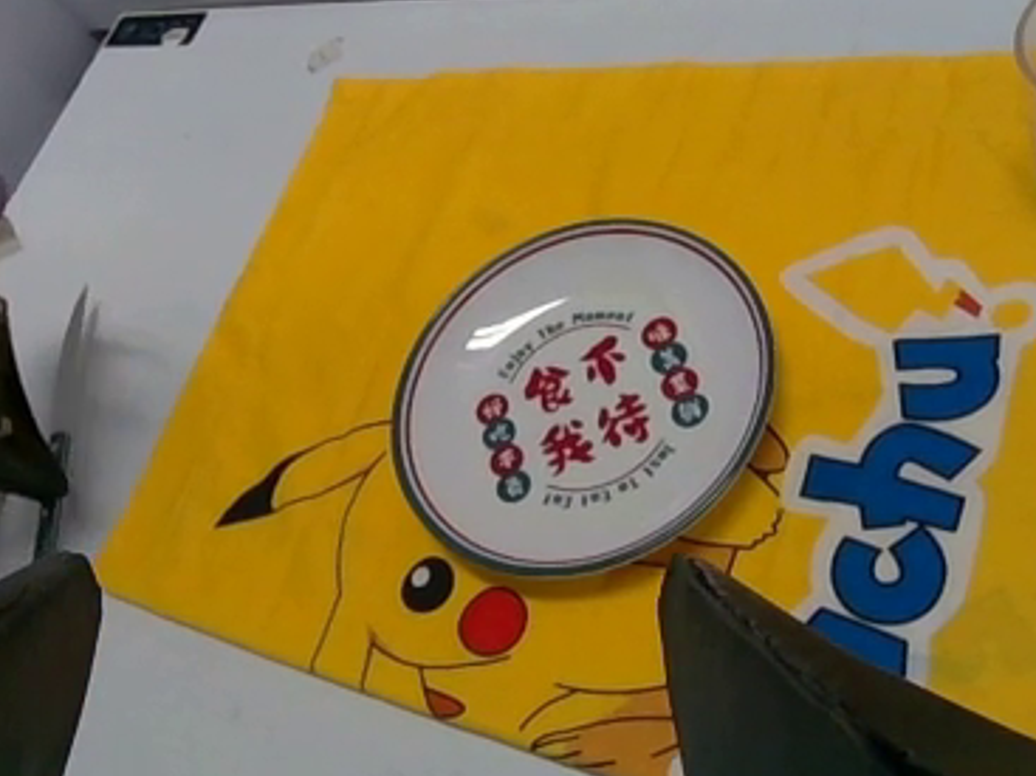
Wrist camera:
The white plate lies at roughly 57 centimetres from the camera.
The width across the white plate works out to 19 centimetres.
